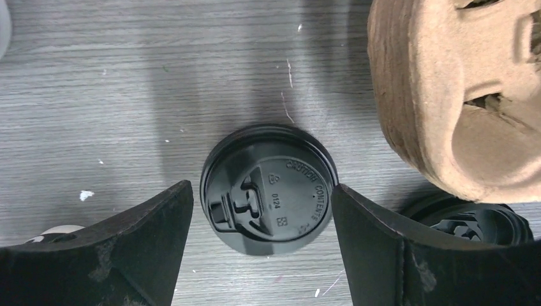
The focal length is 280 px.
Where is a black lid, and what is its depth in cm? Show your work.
Position in the image: (269, 178)
Endpoints: (200, 189), (332, 189)
Apparent span = 332 − 200 = 132 px
Physical span ≈ 7.1 cm
Distance from the camera = focal length × physical span ÷ apparent span = 280 × 7.1 ÷ 132 = 15.1 cm
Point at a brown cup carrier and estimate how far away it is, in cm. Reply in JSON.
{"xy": [455, 49], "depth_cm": 8.9}
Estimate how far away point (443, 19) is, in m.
0.084
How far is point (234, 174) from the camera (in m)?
0.142
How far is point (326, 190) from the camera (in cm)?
14.8
